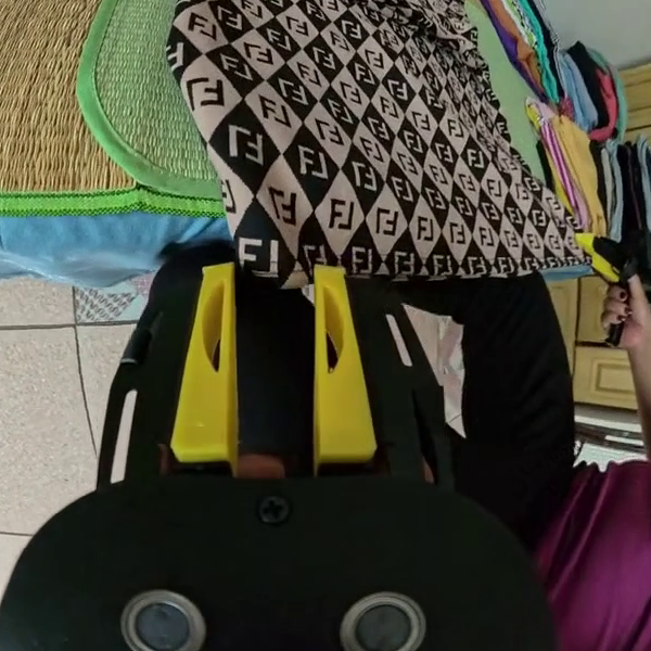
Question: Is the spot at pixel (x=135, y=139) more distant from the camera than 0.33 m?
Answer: no

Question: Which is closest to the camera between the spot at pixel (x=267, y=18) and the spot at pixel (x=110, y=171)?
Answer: the spot at pixel (x=110, y=171)

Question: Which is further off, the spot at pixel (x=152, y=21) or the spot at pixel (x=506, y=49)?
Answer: the spot at pixel (x=506, y=49)

